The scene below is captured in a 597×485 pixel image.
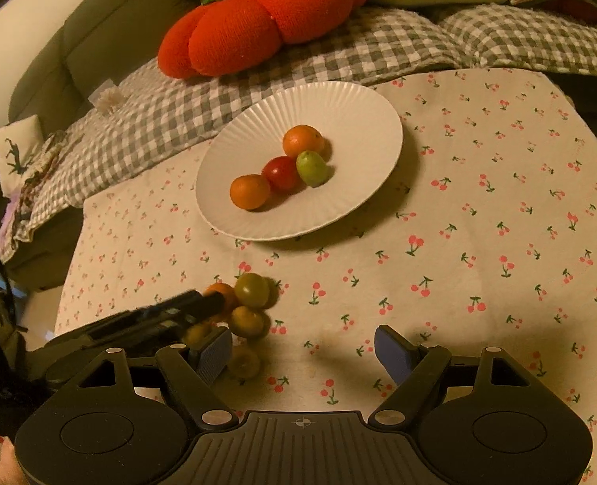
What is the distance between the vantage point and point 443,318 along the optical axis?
187mm

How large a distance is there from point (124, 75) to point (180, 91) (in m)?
0.629

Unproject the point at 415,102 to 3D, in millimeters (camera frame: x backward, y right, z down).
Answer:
(-296, 134, -165)

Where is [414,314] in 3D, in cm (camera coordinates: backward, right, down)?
(-19.6, 8.4, 5.1)

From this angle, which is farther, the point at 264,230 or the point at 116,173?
the point at 116,173

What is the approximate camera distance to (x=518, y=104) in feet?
0.793

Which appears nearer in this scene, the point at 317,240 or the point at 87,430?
the point at 87,430

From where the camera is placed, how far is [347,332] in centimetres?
20.9

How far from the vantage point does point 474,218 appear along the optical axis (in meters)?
0.213

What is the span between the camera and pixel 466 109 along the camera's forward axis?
27.1 cm

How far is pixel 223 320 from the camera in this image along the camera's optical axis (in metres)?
0.232

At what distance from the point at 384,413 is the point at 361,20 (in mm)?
501

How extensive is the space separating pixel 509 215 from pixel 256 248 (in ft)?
0.767

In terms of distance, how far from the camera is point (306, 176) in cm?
26.8

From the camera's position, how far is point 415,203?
0.240 metres

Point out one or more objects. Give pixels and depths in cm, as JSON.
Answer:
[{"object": "large orange pumpkin-shaped cushion", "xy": [244, 30], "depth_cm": 29.8}, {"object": "white ribbed plate", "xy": [343, 102], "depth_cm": 29.5}]

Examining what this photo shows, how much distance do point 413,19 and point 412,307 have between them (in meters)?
0.440

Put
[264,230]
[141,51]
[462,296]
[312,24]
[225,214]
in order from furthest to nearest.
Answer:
[141,51], [312,24], [225,214], [264,230], [462,296]
